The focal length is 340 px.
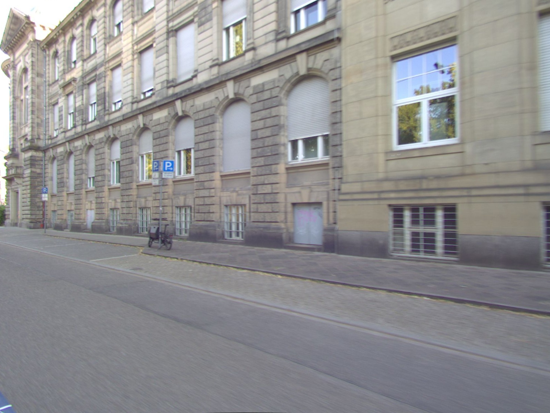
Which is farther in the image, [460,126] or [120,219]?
[120,219]

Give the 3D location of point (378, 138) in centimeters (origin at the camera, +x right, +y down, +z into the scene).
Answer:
(296, -190, 1009)

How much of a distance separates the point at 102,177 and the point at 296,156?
47.1 feet

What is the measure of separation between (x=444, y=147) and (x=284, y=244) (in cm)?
573

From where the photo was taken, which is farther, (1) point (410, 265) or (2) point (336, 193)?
(2) point (336, 193)

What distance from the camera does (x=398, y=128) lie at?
33.0 ft

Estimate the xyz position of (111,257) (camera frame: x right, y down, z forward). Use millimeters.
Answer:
(-5771, 1756, 11686)

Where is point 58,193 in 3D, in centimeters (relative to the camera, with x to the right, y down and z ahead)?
(-1708, -95, 2583)

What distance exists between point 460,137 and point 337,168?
337cm

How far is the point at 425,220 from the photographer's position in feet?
30.6

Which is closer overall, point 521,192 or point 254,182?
point 521,192

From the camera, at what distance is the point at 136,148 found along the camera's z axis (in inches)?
748

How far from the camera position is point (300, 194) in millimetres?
12015

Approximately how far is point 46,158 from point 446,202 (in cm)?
3055

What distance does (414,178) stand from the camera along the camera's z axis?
9.50 meters

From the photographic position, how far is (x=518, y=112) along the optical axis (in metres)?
8.14

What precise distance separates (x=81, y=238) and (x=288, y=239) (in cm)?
1443

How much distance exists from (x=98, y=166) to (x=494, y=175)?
21.2 metres

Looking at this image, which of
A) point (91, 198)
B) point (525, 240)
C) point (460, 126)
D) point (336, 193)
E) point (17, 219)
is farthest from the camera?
point (17, 219)

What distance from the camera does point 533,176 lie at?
7.95 m

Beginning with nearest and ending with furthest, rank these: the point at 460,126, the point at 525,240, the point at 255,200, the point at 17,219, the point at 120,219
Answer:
the point at 525,240, the point at 460,126, the point at 255,200, the point at 120,219, the point at 17,219

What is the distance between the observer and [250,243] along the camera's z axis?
13.1 metres

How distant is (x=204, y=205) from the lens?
14.9 metres
